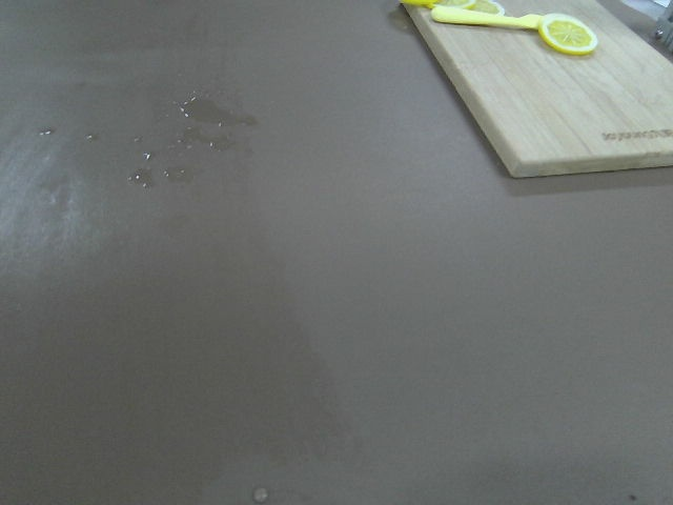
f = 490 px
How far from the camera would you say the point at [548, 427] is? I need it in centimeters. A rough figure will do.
25 centimeters.
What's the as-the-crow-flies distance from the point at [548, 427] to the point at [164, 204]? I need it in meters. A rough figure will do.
~0.27 meters
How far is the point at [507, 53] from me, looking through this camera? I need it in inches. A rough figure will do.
The depth is 19 inches.
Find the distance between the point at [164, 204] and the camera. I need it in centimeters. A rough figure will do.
It's 33 centimeters away.
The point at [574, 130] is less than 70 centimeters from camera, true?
Yes.
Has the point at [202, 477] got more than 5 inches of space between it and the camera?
Yes.
